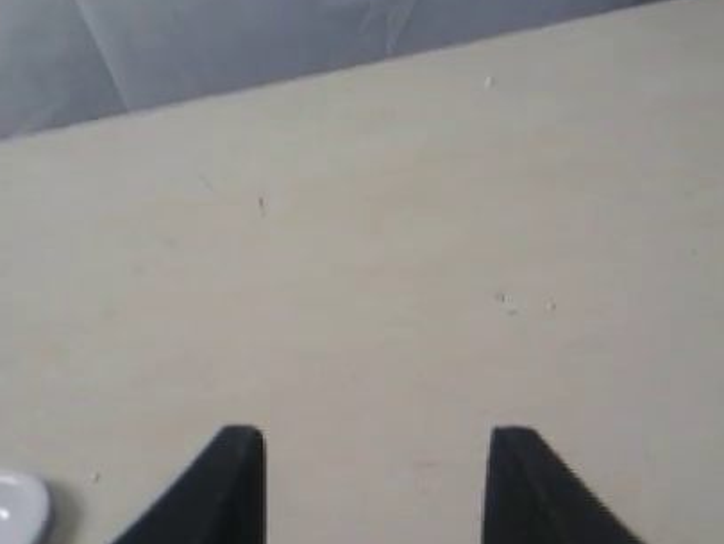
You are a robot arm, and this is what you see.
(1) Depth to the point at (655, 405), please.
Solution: 34 cm.
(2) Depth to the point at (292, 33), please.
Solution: 80 cm.
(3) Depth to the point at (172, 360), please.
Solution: 43 cm.
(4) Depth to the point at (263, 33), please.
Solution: 80 cm.
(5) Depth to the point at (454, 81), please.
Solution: 63 cm.
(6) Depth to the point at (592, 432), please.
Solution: 34 cm.
